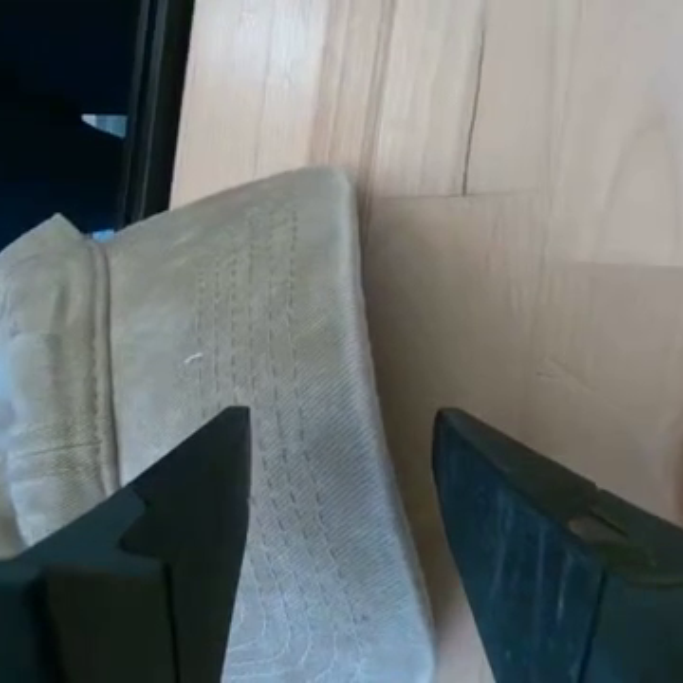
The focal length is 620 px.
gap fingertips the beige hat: 59 millimeters
